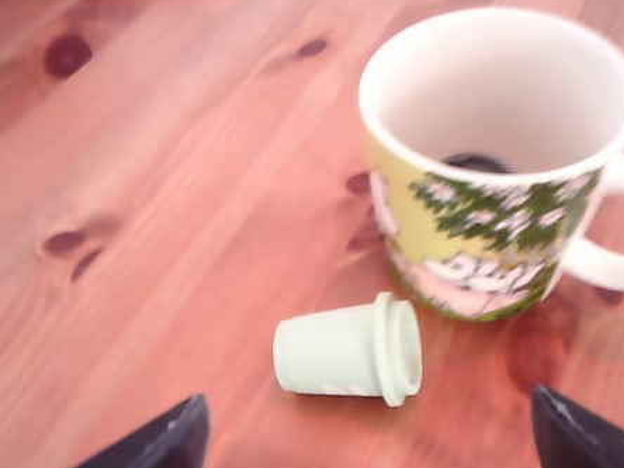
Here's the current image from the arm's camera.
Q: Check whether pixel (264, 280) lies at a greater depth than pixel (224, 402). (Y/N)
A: Y
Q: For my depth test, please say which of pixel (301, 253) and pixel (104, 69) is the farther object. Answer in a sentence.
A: In terms of distance to the camera, between pixel (301, 253) and pixel (104, 69) the larger belongs to pixel (104, 69).
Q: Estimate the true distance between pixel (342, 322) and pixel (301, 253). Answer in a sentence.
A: In the real scene, pixel (342, 322) and pixel (301, 253) are separated by 63 millimeters, point to point.
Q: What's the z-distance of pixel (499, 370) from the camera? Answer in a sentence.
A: Judging by eye, pixel (499, 370) is 215 millimeters from the camera.
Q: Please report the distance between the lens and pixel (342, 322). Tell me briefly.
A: Pixel (342, 322) appears at a camera distance of 199 millimeters.
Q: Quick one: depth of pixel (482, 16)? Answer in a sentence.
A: In this image, the depth of pixel (482, 16) is roughly 216 millimeters.
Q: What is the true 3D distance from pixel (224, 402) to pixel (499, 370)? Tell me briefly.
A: The straight-line distance between pixel (224, 402) and pixel (499, 370) is 96 millimeters.
